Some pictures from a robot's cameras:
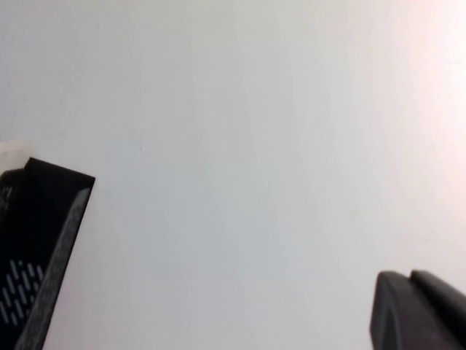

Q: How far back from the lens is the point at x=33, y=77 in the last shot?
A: Depth: 0.560 metres.
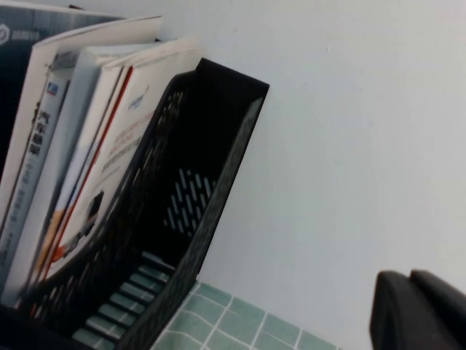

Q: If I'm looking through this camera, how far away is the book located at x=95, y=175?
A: Maybe 0.353 metres.
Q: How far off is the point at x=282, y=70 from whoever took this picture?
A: Estimated at 0.491 metres.
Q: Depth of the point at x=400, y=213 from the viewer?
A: The depth is 0.512 metres.
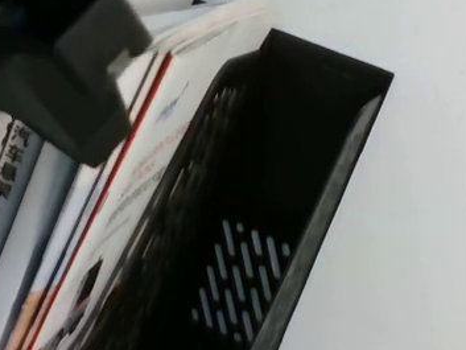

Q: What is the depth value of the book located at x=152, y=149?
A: 0.395 metres.
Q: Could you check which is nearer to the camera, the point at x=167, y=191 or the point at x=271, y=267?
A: The point at x=167, y=191 sits closer.
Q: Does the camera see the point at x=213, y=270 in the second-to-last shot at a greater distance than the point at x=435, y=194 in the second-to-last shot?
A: Yes
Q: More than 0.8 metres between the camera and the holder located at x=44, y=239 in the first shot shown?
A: No
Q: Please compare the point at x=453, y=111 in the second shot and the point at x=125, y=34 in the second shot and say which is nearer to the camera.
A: It looks like the point at x=125, y=34 in the second shot is nearer.
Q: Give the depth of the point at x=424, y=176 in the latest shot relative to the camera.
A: About 0.526 metres from the camera.
